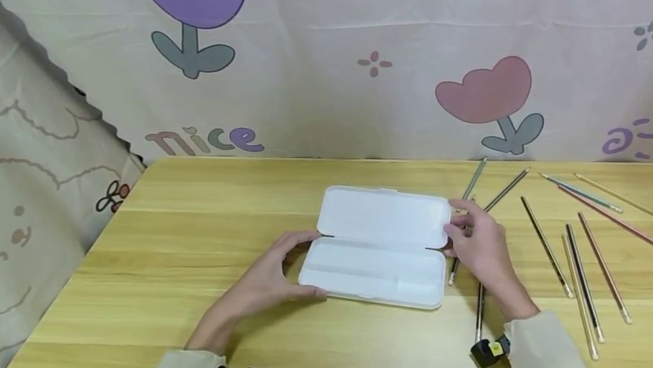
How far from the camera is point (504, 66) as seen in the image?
0.502 m

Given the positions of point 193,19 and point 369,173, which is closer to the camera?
point 193,19

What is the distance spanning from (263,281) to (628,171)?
2.093 feet

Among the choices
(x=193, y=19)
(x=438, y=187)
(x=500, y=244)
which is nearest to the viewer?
(x=500, y=244)

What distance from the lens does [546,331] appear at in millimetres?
375

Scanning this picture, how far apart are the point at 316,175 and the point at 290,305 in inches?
10.09

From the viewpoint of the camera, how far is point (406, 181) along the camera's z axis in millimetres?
658

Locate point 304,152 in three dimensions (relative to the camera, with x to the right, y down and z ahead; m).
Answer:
(-0.038, -0.066, 0.713)

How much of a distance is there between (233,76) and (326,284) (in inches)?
14.35

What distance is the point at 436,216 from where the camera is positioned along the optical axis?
1.842ft

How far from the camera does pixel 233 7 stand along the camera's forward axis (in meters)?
0.484

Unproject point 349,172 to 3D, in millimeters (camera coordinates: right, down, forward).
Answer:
(43, -24, 698)

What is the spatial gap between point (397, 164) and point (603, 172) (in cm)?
37.6

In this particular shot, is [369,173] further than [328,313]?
Yes

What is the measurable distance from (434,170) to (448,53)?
248 millimetres

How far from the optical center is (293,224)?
0.629m

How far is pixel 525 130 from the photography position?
0.599 m

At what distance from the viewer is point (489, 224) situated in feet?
1.545

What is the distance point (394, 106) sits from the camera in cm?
59.4

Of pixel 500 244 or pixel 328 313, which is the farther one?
pixel 328 313

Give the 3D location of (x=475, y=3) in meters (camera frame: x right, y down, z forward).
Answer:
(0.186, -0.255, 0.434)

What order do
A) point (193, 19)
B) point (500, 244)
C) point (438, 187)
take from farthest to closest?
point (438, 187)
point (193, 19)
point (500, 244)

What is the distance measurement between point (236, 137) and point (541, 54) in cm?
52.6
